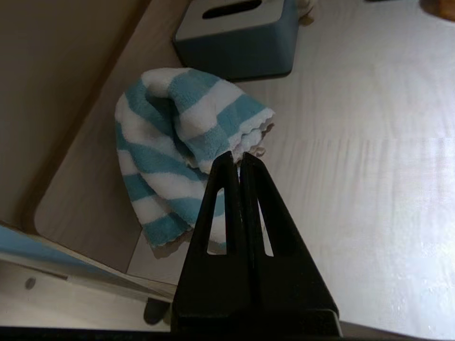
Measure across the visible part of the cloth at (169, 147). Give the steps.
Physical size ≈ 17.6 cm
Opposite edges: (128, 193), (231, 82)
Apparent size = √((231 - 128)² + (193 - 82)²) = 151 px
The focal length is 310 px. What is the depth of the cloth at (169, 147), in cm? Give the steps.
Distance from the camera = focal length · physical size / apparent size = 310 · 17.6 / 151 = 36.1 cm
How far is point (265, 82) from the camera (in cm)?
46.7
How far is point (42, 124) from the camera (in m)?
0.29
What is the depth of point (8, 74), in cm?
25.6
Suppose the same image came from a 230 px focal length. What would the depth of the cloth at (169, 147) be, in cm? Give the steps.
Distance from the camera = focal length · physical size / apparent size = 230 · 17.6 / 151 = 26.8 cm
